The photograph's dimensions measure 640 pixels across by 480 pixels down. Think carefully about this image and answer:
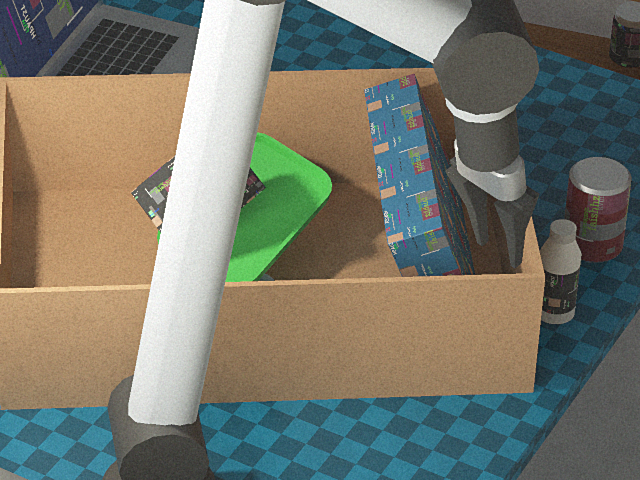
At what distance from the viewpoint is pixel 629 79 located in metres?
3.400

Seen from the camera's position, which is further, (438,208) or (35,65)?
(35,65)

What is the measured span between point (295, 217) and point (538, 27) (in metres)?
1.955

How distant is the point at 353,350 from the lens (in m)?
2.856

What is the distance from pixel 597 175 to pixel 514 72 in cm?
70.0

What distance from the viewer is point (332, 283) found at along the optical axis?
279.2cm

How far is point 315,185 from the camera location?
10.010 feet

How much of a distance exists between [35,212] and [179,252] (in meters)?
0.671

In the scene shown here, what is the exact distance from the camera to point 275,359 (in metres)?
2.855

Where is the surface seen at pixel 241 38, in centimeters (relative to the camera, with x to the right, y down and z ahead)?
(-7.2, -18.4, 235.3)

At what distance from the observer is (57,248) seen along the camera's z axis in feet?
10.139

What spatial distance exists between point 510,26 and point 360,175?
0.858 m

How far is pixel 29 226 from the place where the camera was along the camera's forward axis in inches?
122.90

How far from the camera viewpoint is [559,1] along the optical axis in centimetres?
498.4

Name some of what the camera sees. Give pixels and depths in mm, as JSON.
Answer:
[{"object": "can", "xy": [598, 207], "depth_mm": 3042}]

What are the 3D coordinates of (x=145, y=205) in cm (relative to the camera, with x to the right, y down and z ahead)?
(-19.6, -3.9, 288.8)

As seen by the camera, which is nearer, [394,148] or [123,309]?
[123,309]

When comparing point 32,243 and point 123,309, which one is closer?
point 123,309
